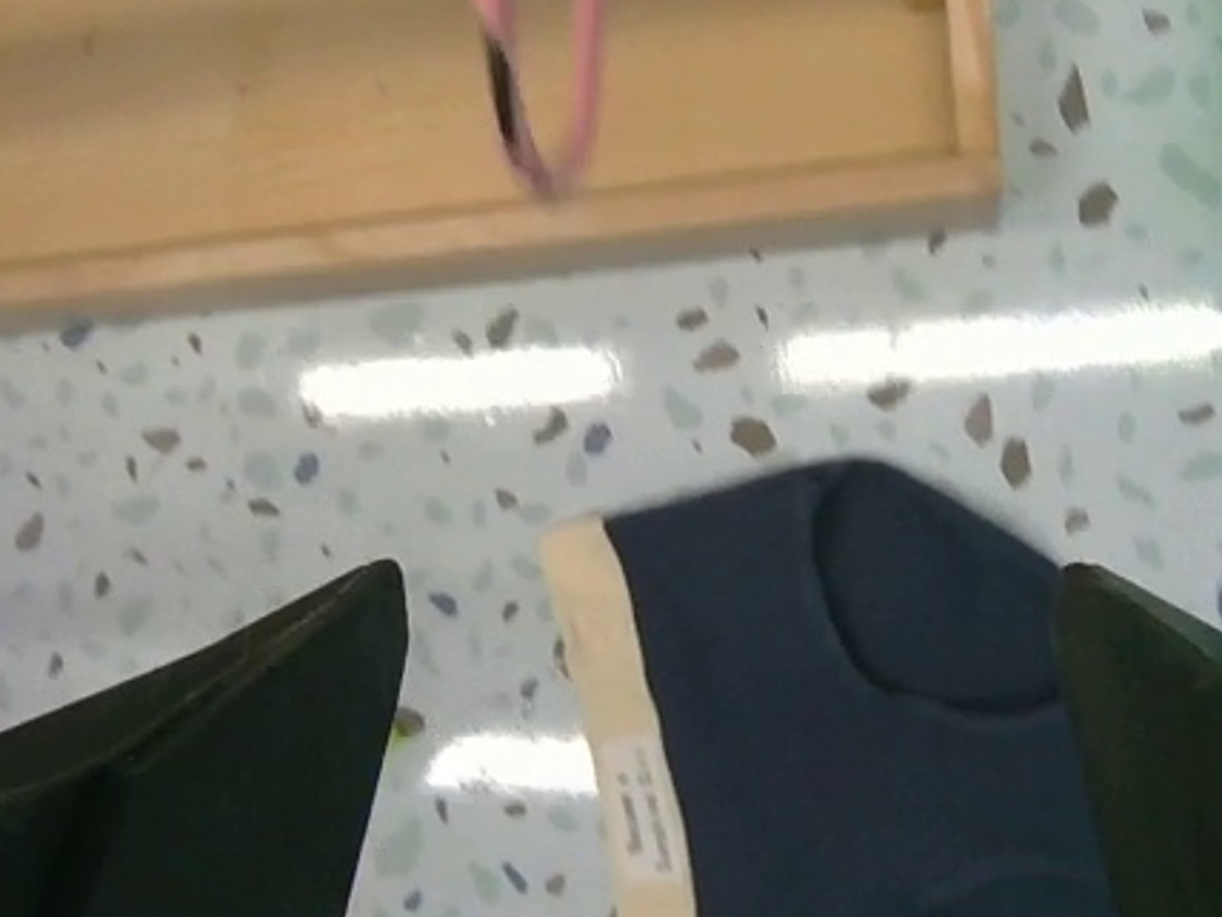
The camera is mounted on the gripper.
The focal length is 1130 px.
(1) Depth reading at the white printed label seen at (x=646, y=832)?
Solution: 502 millimetres
(2) Please tell me how long the white printed label seen at (x=646, y=832) is.
Solution: 64 millimetres
(3) Confirm or deny: the white printed label seen at (x=646, y=832) is wider than 19 millimetres. True or false?
Solution: True
